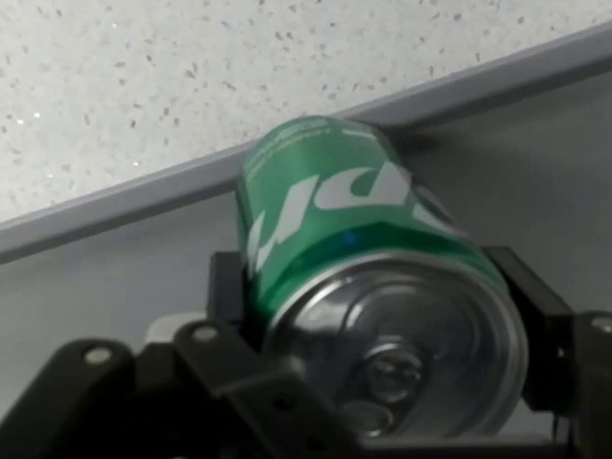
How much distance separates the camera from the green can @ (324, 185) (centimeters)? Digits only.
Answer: 16.1
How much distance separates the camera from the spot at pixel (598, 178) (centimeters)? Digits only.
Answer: 27.2
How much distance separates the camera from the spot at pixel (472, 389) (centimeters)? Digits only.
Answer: 14.8
